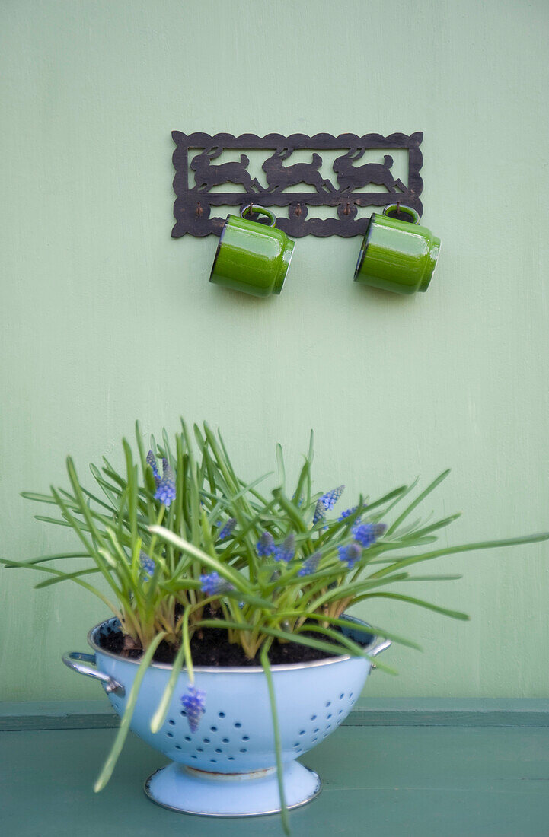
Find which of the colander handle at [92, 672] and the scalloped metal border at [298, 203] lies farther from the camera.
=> The scalloped metal border.
